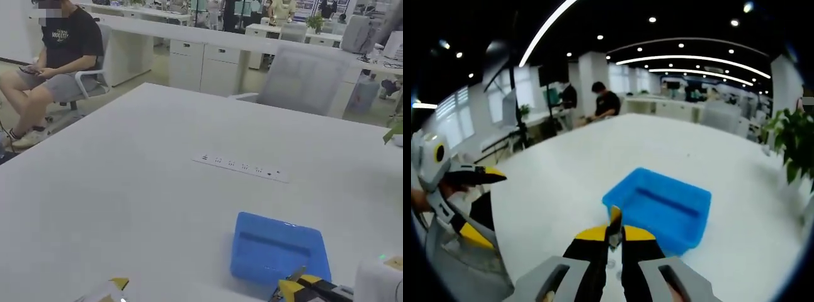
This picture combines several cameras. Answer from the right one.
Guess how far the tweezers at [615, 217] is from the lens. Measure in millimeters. approximately 90 millimeters
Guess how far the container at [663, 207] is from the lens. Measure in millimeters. approximately 250 millimeters
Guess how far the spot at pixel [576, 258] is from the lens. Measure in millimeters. approximately 55 millimeters
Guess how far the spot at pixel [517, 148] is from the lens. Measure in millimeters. approximately 1737 millimeters
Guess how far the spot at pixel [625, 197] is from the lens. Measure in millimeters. approximately 273 millimeters
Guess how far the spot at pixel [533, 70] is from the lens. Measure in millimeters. approximately 2838 millimeters
